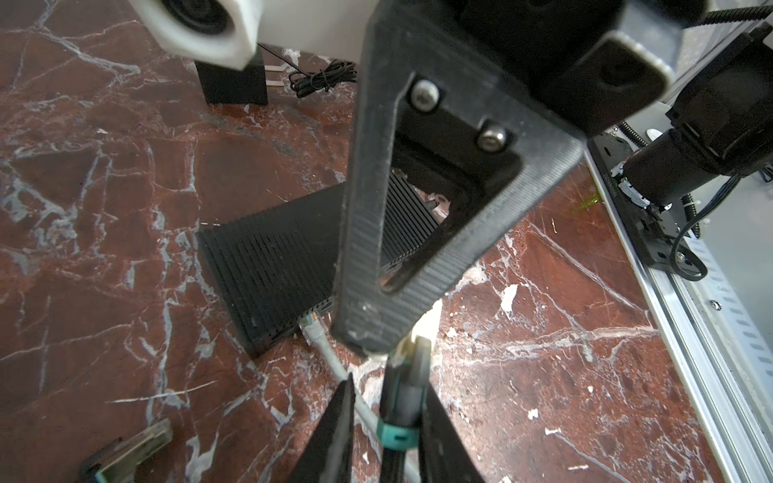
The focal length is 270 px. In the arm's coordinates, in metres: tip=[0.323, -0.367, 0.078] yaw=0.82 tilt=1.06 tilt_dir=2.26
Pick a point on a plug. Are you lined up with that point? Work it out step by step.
Plug: pixel (407, 389)
Where the gripper would land, going straight down: (382, 397)
Offset right in the image ≈ 0.002 m
Offset up in the image ≈ 0.001 m
Image right, in the arm's axes = (cos(yaw), sin(yaw)) = (cos(0.82), sin(0.82)) = (0.682, 0.731)
Image up, in the arm's axes = (-sin(yaw), cos(yaw)) = (-0.731, 0.682)
Move = offset right * image right + offset up * image up = 0.002 * (0.682, 0.731) + 0.001 * (-0.731, 0.682) = (0.001, 0.002) m
New position = tip + move = (0.323, -0.367) + (0.001, 0.002) = (0.324, -0.365) m
Length of the move = sqrt(0.001^2 + 0.002^2) = 0.002 m
Lined up (within 0.02 m)? 0.002 < 0.02, so yes
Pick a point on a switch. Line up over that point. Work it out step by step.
Switch: pixel (268, 268)
Where the gripper would land, going straight down: (382, 397)
Offset right in the image ≈ -0.054 m
Offset up in the image ≈ 0.061 m
Image right, in the arm's axes = (cos(yaw), sin(yaw)) = (cos(0.82), sin(0.82)) = (0.682, 0.731)
Image up, in the arm's axes = (-sin(yaw), cos(yaw)) = (-0.731, 0.682)
Move = offset right * image right + offset up * image up = -0.054 * (0.682, 0.731) + 0.061 * (-0.731, 0.682) = (-0.081, 0.002) m
New position = tip + move = (0.323, -0.367) + (-0.081, 0.002) = (0.242, -0.365) m
Length of the move = sqrt((-0.081)^2 + 0.002^2) = 0.081 m
Lined up before the move (within 0.02 m)? 0.081 >= 0.02, so no
